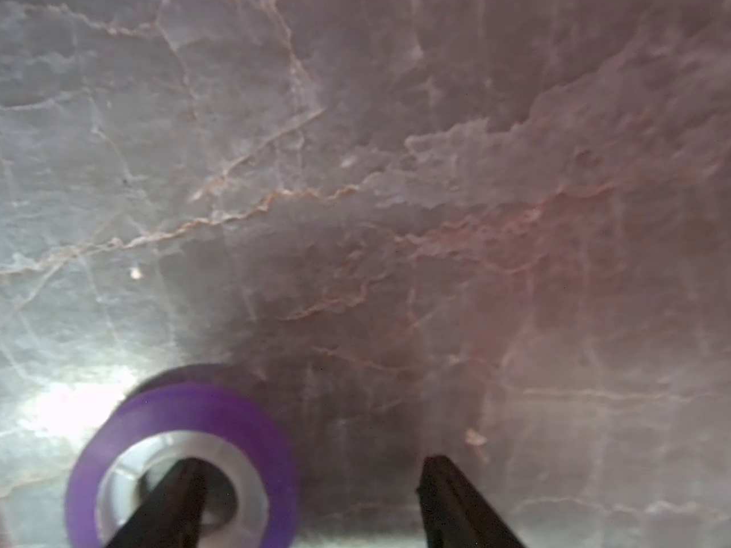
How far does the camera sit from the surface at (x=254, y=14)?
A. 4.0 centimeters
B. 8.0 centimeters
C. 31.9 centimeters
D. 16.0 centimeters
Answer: B.
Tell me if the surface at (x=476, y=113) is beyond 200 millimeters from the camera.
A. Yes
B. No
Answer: B.
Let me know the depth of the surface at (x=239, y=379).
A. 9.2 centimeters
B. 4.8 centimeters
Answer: A.
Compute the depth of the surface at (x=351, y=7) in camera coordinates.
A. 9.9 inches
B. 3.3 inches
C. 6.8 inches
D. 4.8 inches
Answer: B.
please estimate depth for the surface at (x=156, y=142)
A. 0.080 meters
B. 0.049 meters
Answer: A.
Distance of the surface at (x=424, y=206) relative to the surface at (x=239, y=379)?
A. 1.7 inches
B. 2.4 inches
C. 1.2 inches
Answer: B.
